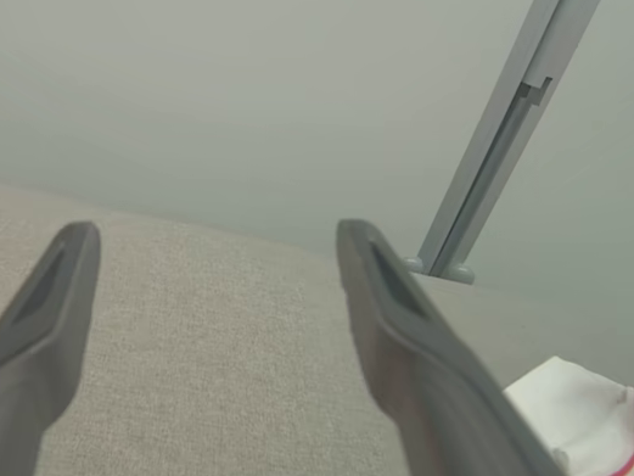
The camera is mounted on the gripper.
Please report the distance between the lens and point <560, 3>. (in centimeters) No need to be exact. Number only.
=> 68
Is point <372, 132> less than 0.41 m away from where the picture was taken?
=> No
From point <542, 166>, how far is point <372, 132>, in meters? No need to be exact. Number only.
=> 0.22
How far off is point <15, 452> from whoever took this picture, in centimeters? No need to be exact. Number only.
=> 7
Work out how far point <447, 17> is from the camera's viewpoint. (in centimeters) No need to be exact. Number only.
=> 66
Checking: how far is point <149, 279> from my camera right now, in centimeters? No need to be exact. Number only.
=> 35
